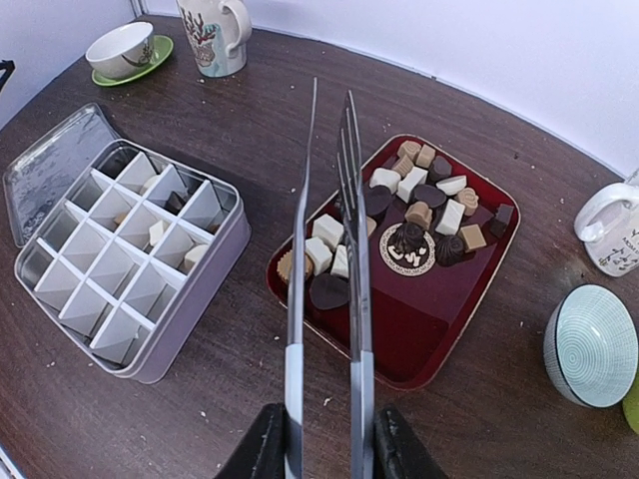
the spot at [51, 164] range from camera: 36.1 centimetres
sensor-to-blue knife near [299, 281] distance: no blue knife in this image
